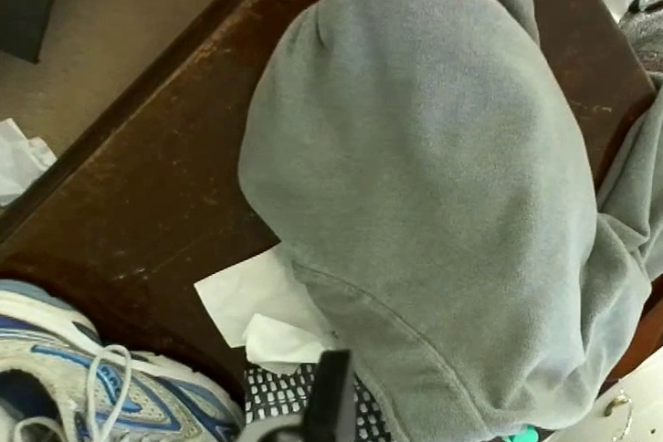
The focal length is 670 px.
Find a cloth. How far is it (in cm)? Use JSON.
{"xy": [426, 184], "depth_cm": 42.4}
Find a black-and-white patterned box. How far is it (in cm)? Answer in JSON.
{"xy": [278, 393], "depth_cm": 57.5}
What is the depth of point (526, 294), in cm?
42.6
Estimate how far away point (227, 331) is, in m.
0.568
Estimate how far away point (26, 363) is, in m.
0.457
